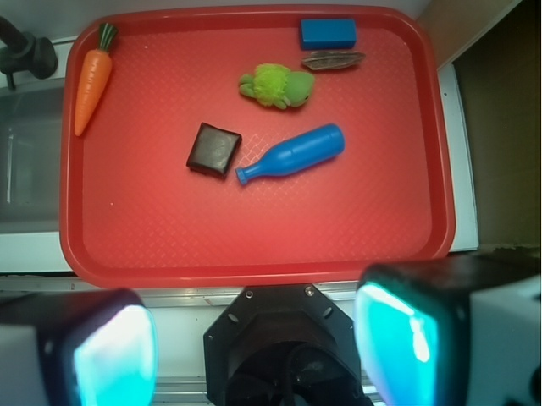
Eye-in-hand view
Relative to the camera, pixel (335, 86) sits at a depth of 12.3 inches.
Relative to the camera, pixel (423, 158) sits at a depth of 12.1 inches.
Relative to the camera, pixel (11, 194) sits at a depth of 12.2 inches.
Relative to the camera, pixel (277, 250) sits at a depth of 11.7 inches.
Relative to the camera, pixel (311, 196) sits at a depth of 11.9 inches.
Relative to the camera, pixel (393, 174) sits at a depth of 12.0 inches.
